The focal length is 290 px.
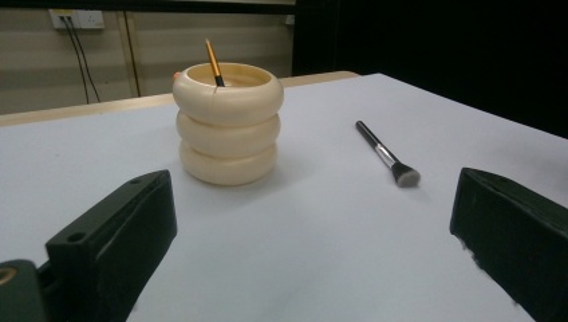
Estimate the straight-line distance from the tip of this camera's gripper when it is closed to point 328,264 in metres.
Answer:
0.132

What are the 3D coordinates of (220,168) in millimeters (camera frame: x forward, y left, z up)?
(271, 59, -7)

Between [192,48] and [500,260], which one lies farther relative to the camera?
[192,48]

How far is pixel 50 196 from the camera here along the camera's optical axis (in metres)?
0.254

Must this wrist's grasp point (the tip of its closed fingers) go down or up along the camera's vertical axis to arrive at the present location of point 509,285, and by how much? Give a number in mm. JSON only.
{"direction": "down", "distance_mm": 24}

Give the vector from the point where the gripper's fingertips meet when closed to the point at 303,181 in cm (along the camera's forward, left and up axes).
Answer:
(19.5, -1.1, -1.5)

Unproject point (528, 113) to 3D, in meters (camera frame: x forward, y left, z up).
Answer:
(0.843, -0.716, 0.140)

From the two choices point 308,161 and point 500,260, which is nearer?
point 500,260

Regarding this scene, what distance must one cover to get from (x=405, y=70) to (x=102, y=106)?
42.90 inches

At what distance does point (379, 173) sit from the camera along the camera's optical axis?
337 millimetres

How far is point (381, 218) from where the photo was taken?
27.4 cm

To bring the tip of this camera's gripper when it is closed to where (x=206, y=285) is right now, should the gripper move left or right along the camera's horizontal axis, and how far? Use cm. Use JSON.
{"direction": "left", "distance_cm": 6.2}

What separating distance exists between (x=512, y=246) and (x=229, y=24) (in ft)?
5.668

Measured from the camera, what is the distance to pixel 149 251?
0.241 ft

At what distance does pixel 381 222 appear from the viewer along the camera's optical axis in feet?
0.882

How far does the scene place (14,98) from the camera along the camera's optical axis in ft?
3.664

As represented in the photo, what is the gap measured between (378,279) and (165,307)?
14.9 cm

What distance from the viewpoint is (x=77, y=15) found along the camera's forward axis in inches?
44.34

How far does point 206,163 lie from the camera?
10.65 inches

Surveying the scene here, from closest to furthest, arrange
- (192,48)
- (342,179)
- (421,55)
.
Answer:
(342,179) < (421,55) < (192,48)

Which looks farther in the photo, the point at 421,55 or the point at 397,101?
the point at 421,55

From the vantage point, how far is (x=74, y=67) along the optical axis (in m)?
1.203

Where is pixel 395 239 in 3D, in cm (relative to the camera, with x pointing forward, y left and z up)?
(25.1, -9.7, -6.8)

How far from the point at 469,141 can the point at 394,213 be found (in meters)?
0.246

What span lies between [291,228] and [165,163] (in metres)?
0.158

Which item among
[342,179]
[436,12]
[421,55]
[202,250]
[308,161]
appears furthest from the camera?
[421,55]

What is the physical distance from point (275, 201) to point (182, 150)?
0.339 feet
